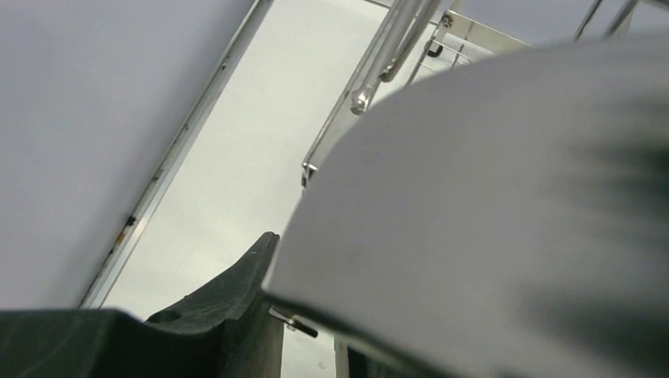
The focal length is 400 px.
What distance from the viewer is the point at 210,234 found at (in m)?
0.416

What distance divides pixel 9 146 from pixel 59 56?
0.240ft

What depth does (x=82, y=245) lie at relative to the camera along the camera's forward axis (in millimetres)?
382

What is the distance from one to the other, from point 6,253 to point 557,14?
0.642 meters

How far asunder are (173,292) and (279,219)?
0.131 metres

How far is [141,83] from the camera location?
38.5cm

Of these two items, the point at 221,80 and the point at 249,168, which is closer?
the point at 249,168

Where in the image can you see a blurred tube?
(484, 204)

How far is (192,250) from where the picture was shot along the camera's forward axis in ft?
1.339

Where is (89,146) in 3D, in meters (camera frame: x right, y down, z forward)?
(-0.219, -0.038, 0.344)

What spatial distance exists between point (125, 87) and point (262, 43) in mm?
198

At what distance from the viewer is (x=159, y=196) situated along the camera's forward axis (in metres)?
0.430

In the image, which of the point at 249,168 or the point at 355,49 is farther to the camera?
the point at 355,49

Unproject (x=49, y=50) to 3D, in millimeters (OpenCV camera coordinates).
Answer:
(-201, -98, 271)

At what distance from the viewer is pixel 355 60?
0.506m

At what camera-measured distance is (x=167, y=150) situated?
457 millimetres

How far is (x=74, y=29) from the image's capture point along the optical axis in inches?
11.24

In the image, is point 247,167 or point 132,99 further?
point 247,167
